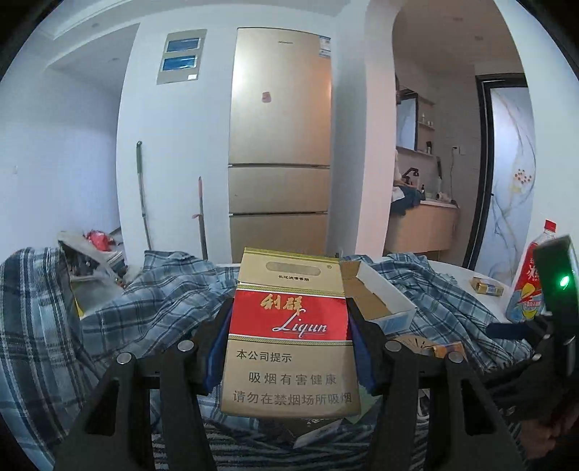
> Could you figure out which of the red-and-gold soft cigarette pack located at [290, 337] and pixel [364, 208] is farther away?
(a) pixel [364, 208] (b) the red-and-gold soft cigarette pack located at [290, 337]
(a) pixel [364, 208]
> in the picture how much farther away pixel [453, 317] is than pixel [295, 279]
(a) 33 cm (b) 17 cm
(b) 17 cm
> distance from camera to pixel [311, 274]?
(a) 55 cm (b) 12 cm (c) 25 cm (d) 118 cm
(b) 12 cm
